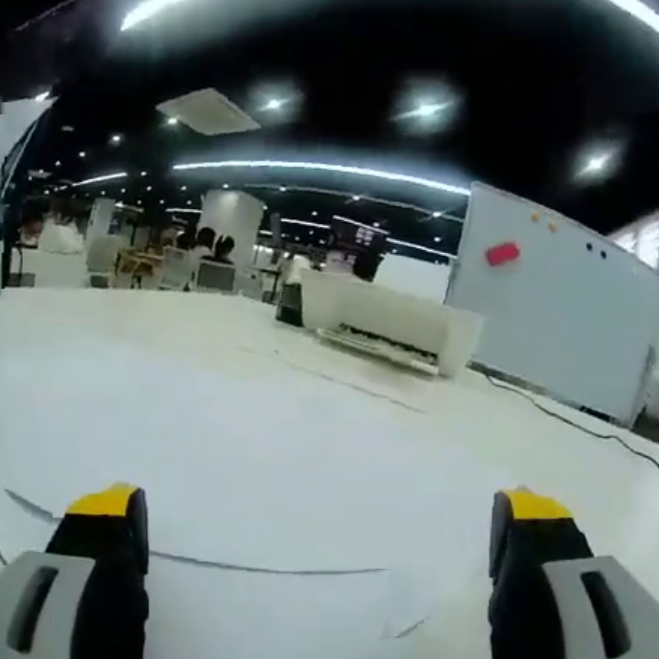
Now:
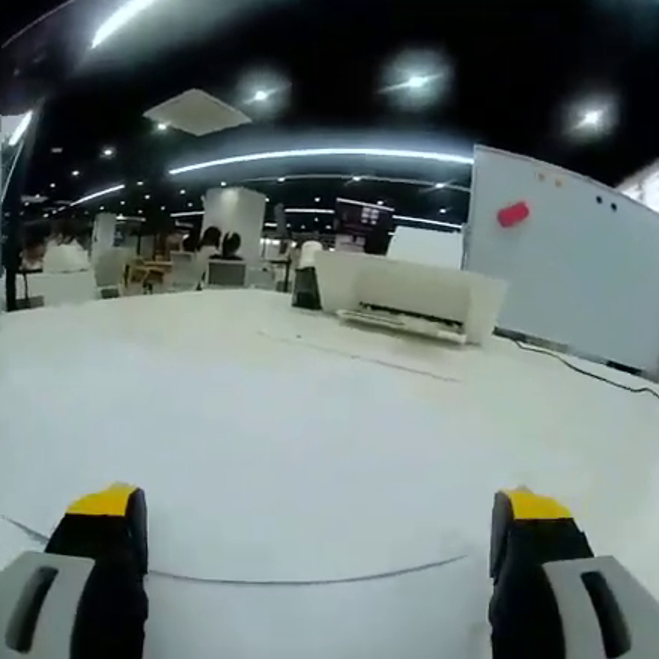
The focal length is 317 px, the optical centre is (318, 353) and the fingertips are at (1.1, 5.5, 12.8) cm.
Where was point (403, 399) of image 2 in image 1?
[369, 423]
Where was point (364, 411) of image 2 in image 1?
[331, 430]
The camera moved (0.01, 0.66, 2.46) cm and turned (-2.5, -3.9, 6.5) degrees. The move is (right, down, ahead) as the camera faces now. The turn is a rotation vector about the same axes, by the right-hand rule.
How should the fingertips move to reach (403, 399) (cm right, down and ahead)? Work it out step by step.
Same point in image 1: (369, 423)
Lens distortion: small
Without the rotation = (369, 423) rotated by (2.5, 3.9, -6.5) degrees = (398, 402)
Shift in x = 398 - 403 = -5 px, too small to triangulate
Estimated depth ≈ 28.0 cm
Right of the camera ≈ 7.8 cm
Down from the camera ≈ 4.2 cm
From the fingertips = (right, down, depth) - fingertips = (7.8, 4.2, 28.0) - (1.1, 5.5, 12.8) = (6.7, -1.3, 15.2) cm
Between the fingers? no
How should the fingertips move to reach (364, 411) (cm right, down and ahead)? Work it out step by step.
Same point in image 1: (331, 430)
Lens distortion: small
Without the rotation = (331, 430) rotated by (2.5, 3.9, -6.5) degrees = (360, 413)
Shift in x = 360 - 364 = -4 px, too small to triangulate
Estimated depth ≈ 24.5 cm
Right of the camera = (x - centre x) * depth / focal length = (364 - 318) * 24.5 / 317 = 3.6 cm
Down from the camera = (y - centre y) * depth / focal length = (411 - 353) * 24.5 / 317 = 4.5 cm
From the fingertips = (right, down, depth) - fingertips = (3.6, 4.5, 24.5) - (1.1, 5.5, 12.8) = (2.5, -1.0, 11.7) cm
Between the fingers? no
